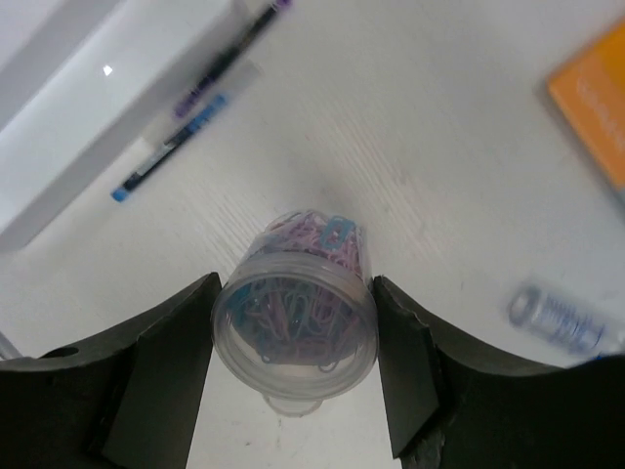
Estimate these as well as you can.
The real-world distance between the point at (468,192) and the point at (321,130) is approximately 11.5 cm.
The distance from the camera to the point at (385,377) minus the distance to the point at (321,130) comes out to -15.0 cm.
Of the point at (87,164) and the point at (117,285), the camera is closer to the point at (87,164).
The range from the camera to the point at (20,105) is 27.6 cm.
